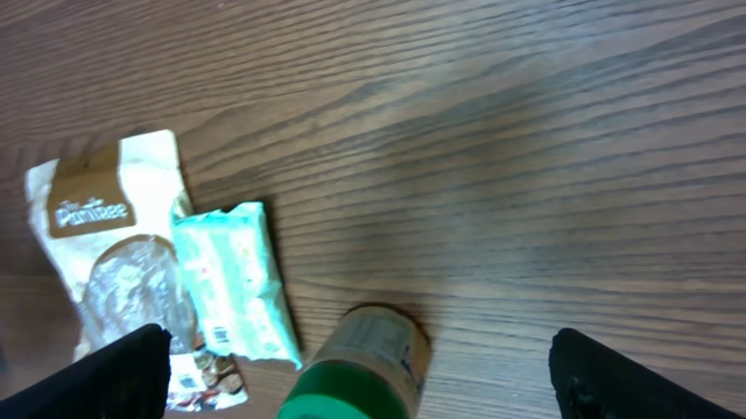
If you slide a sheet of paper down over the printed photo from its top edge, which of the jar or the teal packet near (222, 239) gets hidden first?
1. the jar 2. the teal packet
2
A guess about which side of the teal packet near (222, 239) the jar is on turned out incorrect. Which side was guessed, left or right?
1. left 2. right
1
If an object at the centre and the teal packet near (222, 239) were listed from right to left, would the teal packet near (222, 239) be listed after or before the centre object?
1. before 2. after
2
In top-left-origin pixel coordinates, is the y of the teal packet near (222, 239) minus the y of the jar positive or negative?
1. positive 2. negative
2
